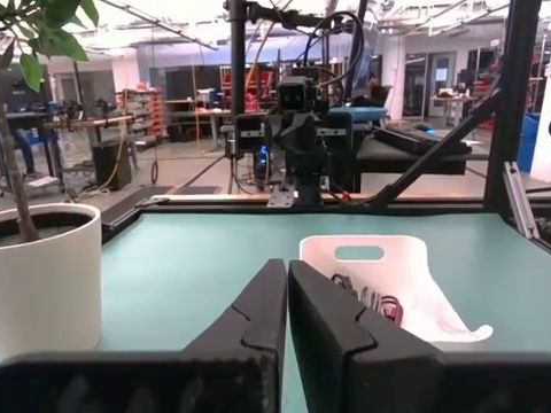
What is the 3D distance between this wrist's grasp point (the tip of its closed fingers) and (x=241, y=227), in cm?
57.4

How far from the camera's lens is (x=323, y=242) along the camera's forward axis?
1.488ft

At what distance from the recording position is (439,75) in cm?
469.1

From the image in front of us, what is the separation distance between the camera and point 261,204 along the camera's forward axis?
0.799 meters

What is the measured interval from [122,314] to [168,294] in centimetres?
6.2

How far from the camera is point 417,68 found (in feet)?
15.385

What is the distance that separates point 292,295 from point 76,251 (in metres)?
0.328

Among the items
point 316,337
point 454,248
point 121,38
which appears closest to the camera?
point 316,337

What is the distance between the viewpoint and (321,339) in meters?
0.072

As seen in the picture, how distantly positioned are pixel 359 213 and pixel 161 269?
1.303ft

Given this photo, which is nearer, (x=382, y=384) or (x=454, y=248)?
(x=382, y=384)

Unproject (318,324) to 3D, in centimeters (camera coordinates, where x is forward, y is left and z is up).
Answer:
(7.4, -0.8, -2.3)

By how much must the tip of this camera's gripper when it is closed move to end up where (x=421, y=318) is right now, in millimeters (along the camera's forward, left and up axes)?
(285, -149, -97)

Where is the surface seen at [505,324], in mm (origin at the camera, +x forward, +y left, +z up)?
(391, -235, -121)

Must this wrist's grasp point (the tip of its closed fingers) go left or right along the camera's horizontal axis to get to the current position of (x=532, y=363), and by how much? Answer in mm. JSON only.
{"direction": "right", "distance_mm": 21}

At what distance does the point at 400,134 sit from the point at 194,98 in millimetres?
4760

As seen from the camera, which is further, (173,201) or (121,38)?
(121,38)

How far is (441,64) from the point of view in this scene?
15.274 ft

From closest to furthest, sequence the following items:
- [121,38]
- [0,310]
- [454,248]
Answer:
1. [0,310]
2. [454,248]
3. [121,38]

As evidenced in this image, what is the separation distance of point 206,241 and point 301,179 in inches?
10.18

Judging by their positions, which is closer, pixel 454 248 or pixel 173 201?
pixel 454 248

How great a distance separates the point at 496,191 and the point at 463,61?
15.231 feet

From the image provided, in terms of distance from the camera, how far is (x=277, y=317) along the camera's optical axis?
0.230 ft

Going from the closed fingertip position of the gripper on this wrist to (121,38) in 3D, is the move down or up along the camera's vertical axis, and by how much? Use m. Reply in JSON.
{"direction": "up", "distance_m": 2.426}

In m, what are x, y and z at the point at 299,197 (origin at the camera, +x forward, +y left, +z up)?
(0.786, -0.048, 0.018)

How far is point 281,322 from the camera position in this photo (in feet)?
0.226

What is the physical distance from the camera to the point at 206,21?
5.212m
